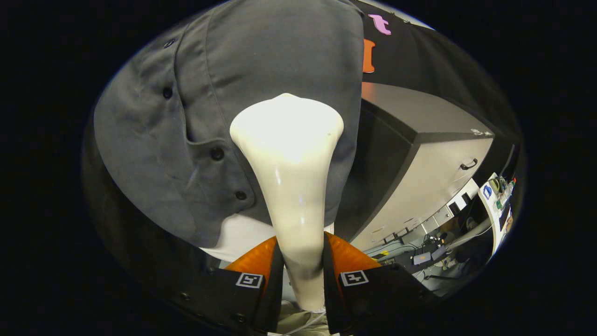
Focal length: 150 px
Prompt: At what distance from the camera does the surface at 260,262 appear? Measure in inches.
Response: 3.4

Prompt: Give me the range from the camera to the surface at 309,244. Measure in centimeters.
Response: 10.7

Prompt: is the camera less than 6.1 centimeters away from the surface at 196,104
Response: Nope.

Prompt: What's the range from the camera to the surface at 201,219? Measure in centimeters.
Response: 20.2

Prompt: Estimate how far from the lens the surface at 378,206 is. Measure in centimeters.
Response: 23.9

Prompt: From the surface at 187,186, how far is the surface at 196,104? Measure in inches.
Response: 5.1

